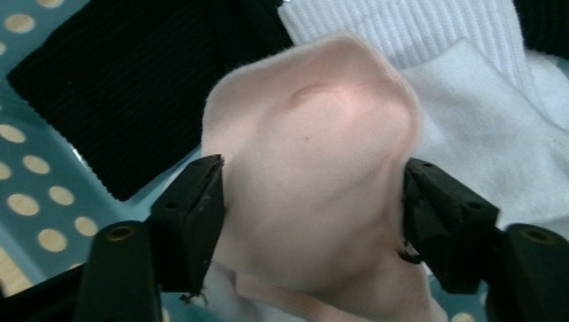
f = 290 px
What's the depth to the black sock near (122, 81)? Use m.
I'd estimate 0.120 meters.
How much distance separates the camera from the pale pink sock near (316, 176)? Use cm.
Close to 8.2 centimeters.
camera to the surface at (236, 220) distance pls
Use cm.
Somewhere near 8.9 centimeters.
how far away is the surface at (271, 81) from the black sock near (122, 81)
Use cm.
About 7.5 centimeters apart.
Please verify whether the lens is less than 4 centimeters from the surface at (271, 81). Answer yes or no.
No.
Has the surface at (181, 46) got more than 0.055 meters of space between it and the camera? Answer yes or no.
Yes.
